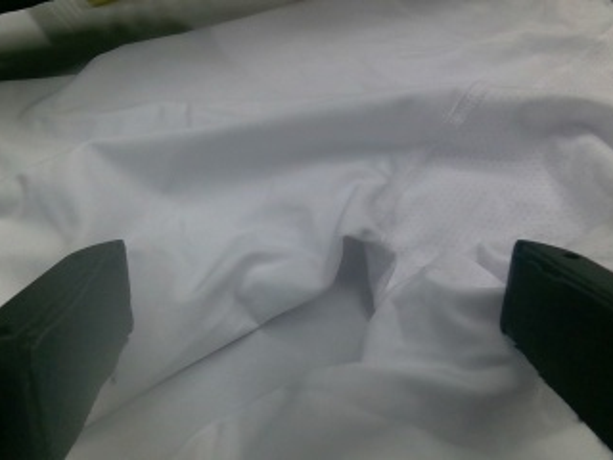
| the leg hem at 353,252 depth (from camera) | 15 cm |
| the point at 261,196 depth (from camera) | 16 cm |
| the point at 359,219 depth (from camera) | 14 cm |
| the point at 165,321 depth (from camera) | 13 cm |
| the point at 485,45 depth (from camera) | 24 cm |
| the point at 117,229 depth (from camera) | 15 cm |
